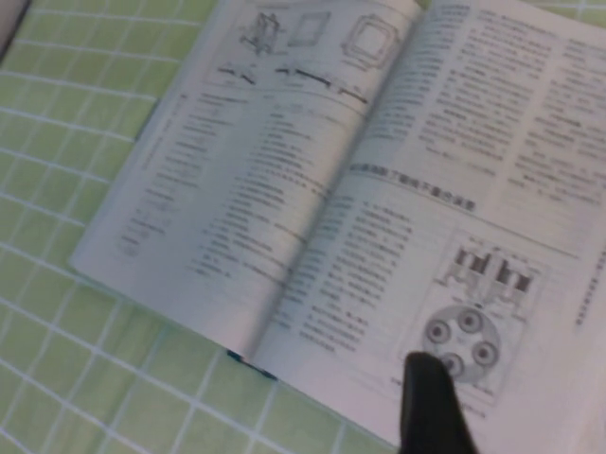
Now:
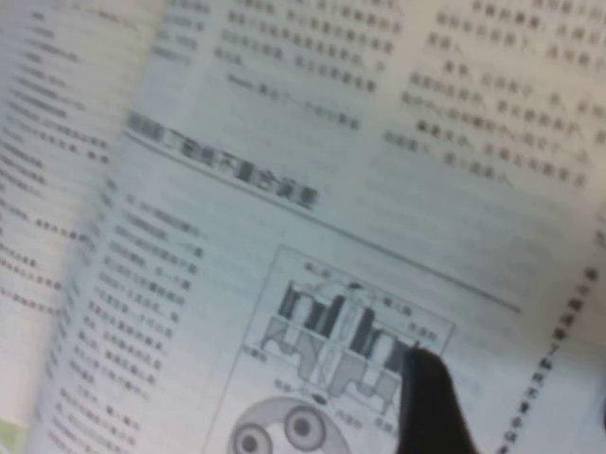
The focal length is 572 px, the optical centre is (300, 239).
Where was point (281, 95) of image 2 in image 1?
[454, 159]
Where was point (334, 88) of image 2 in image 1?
[482, 158]
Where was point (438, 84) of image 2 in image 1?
[532, 160]
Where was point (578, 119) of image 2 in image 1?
[594, 179]
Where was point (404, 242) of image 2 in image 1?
[521, 228]
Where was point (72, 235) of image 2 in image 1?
[298, 232]
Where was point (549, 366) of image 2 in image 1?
[596, 281]
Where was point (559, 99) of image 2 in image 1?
[587, 171]
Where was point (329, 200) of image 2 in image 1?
[481, 208]
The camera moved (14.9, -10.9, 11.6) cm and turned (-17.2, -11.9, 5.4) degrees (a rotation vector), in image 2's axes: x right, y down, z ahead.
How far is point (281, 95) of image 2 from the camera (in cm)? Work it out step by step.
Match in image 1: (454, 159)
Lens distortion: small
Corrected for the turn = (454, 159) rotated by (17.2, 11.9, -5.4) degrees = (597, -70)
Disparity in x = 597 - 281 = 316 px
Pixels from centre = 597 - 300 = 297 px
Depth = (focal length × move right - pixels from centre × move ahead) / disparity = (572 × 14.9 - 297 × 11.6) / 316 = (8522.8 - 3445.2) / 316 = 5077.6 / 316 = 16.1 cm
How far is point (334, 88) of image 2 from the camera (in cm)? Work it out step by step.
Match in image 1: (482, 158)
Lens distortion: small
Corrected for the turn = (482, 158) rotated by (17.2, 11.9, -5.4) degrees = (634, -78)
Disparity in x = 634 - 334 = 300 px
Pixels from centre = 634 - 300 = 334 px
Depth = (focal length × move right - pixels from centre × move ahead) / disparity = (572 × 14.9 - 334 × 11.6) / 300 = (8522.8 - 3874.4) / 300 = 4648.4 / 300 = 15.5 cm
